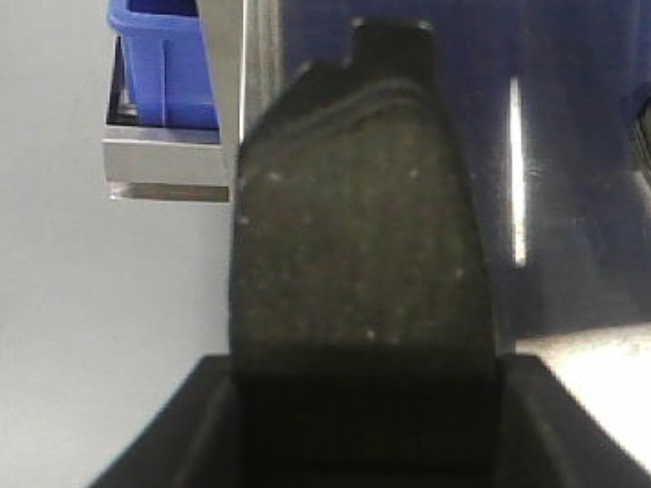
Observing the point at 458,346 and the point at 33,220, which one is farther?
the point at 33,220

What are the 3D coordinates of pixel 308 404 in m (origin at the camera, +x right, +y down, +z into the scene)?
(-0.002, 0.019, 0.111)

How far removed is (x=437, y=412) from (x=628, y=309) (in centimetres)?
24.1

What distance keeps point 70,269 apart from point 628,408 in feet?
3.602

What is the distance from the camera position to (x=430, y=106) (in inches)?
4.49

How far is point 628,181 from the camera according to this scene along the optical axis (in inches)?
14.39

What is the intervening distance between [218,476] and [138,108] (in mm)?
877

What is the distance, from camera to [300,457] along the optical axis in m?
0.114

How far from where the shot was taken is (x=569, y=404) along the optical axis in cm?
10.2

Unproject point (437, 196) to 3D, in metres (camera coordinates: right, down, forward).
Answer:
(0.014, -0.006, 0.111)

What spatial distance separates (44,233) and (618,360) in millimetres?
1139

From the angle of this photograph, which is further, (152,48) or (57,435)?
(57,435)

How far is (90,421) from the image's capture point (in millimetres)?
1181

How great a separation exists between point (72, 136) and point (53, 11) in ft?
0.933

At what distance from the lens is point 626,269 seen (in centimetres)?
34.3

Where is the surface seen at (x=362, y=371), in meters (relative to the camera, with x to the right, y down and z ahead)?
(0.004, 0.015, 0.108)

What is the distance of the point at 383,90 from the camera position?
11.4 cm

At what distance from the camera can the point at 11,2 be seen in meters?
1.585

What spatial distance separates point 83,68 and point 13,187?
24.8 centimetres

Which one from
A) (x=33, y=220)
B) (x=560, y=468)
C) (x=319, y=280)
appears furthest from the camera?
(x=33, y=220)

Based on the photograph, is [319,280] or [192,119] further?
[192,119]

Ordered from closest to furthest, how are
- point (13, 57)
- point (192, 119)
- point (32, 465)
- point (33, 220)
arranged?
point (192, 119), point (32, 465), point (33, 220), point (13, 57)

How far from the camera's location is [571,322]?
32.4 cm
